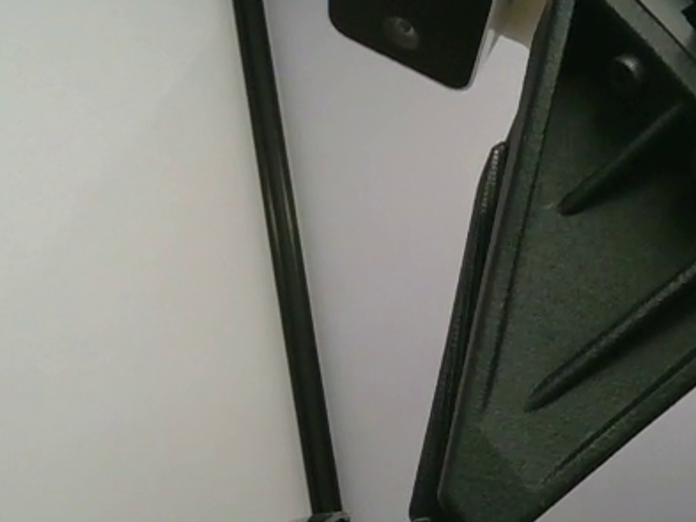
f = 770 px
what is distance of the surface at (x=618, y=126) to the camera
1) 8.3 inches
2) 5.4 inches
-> 2)
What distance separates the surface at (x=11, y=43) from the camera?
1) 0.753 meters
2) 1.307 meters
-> 1)
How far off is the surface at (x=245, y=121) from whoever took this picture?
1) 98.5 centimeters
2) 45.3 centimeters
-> 1)
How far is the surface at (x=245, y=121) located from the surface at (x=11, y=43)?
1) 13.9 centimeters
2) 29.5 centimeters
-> 2)
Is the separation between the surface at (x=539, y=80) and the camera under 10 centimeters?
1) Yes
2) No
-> 2)
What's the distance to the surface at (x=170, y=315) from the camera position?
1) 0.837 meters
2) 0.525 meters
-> 1)
